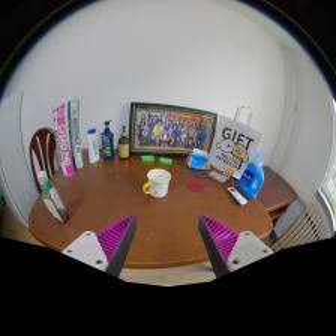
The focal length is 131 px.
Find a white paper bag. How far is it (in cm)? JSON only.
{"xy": [235, 142], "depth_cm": 70.0}
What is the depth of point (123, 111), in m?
0.776
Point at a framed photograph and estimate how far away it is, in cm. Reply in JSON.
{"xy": [171, 128], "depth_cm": 83.8}
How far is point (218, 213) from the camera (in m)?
0.504
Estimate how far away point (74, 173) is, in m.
0.578
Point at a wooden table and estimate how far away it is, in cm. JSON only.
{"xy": [150, 218], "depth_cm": 44.8}
